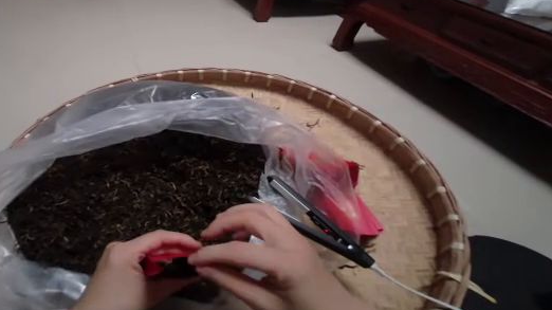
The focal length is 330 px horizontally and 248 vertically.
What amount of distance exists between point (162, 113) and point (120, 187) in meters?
0.15

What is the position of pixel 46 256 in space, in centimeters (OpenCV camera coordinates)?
(-25.3, 15.2, 35.9)

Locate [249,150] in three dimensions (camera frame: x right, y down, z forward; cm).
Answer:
(-4.1, -0.8, 50.5)

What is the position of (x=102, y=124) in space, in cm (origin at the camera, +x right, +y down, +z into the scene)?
(-21.2, -4.5, 37.3)

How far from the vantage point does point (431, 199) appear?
615 millimetres

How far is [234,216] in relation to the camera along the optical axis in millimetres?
298

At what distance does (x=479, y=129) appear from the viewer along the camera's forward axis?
1.70m

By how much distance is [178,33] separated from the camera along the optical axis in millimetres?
1656

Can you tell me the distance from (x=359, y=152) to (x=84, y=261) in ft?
1.69

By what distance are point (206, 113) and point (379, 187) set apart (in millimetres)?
351

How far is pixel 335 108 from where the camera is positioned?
719 millimetres

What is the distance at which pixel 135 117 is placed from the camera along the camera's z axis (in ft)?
1.30

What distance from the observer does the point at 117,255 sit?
308mm

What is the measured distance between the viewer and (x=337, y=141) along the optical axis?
720 mm

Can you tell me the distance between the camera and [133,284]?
30.8 cm

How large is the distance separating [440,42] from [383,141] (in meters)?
0.99

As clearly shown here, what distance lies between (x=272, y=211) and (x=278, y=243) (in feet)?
0.12
